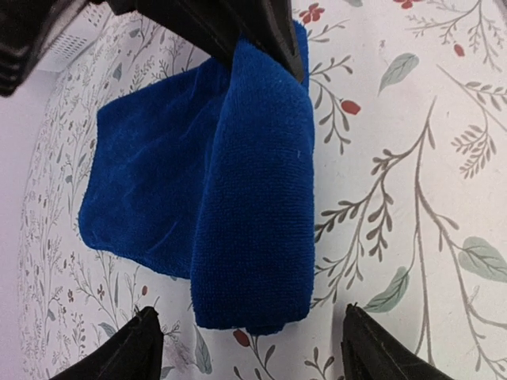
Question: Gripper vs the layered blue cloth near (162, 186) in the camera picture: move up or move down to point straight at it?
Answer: up

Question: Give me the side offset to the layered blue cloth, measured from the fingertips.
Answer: 0.058 m left

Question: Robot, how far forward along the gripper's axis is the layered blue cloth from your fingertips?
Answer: around 0.090 m

